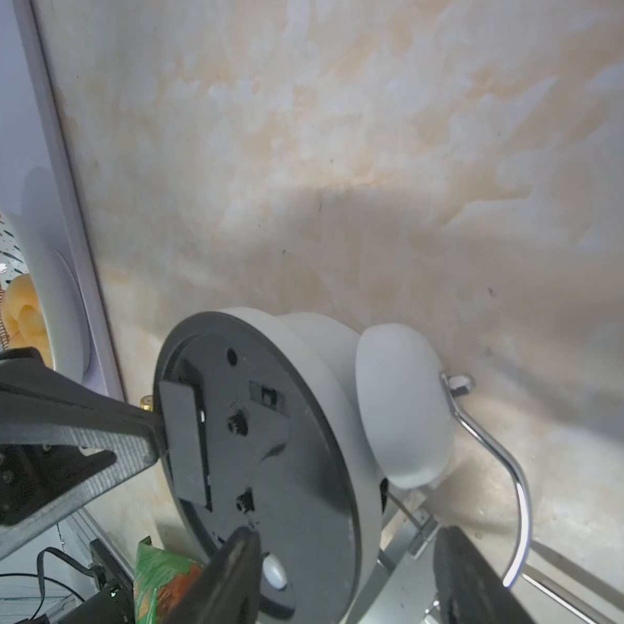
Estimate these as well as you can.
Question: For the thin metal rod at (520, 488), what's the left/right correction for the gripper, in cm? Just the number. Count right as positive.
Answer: +5.5

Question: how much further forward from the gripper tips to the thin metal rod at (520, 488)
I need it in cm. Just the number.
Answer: 2.4

